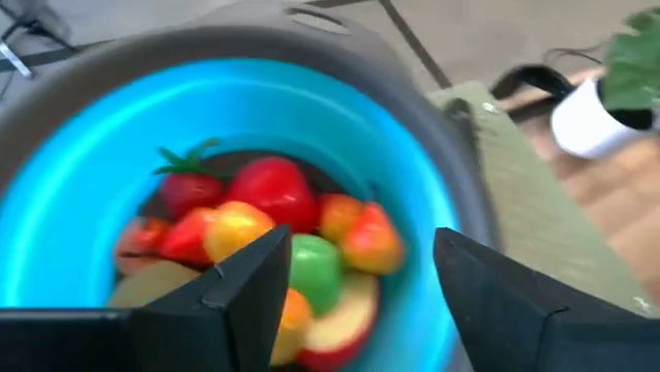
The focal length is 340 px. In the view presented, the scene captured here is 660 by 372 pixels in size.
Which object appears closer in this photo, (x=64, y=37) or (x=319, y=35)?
(x=319, y=35)

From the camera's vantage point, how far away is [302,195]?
186 mm

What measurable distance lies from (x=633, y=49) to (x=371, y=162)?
32.7 centimetres

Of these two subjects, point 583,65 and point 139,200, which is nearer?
point 139,200

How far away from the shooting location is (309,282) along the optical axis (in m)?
0.15

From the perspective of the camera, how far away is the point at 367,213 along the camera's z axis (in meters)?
0.17

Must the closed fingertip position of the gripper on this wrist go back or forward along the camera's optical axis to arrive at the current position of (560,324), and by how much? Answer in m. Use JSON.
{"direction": "back", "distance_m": 0.055}

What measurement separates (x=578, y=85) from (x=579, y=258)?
1.223 ft

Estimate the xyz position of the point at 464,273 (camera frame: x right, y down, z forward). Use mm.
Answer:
(34, 22, 85)

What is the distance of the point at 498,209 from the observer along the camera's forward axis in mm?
232

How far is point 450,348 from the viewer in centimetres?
12.7

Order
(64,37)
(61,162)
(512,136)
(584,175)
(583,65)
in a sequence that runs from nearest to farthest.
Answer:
(61,162), (512,136), (584,175), (64,37), (583,65)

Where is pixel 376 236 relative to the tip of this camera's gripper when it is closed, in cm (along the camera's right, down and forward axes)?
(1.1, 0.4, 5.0)

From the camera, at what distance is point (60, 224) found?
0.13 meters

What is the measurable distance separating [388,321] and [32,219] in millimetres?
153

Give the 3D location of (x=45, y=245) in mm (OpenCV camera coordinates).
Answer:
(-112, 22, 129)

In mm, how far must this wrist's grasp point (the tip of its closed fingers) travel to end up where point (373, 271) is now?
59

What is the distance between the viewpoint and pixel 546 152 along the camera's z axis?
0.46 meters

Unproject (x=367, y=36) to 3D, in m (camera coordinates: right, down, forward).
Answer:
(0.018, -0.078, 0.171)

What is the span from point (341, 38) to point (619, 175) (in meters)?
0.50

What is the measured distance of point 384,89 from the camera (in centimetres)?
16.3

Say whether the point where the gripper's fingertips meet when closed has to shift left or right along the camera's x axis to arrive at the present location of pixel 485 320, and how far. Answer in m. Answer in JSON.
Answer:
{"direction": "right", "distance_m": 0.026}

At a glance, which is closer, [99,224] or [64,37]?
[99,224]

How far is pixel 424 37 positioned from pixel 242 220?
2.02 metres

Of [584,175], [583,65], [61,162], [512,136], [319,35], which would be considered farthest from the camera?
[583,65]

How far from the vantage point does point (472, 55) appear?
187.4cm

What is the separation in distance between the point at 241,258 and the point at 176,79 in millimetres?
119
